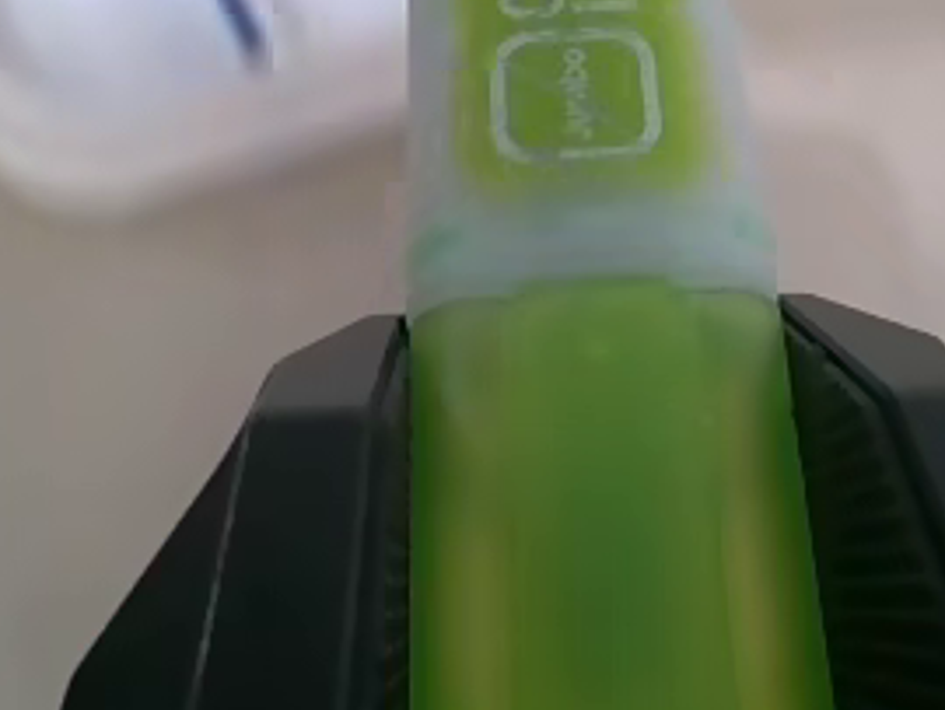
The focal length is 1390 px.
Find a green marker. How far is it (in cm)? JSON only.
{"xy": [617, 638], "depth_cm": 7.8}
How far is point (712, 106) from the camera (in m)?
0.096
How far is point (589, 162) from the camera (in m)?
0.093
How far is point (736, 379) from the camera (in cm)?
8.6
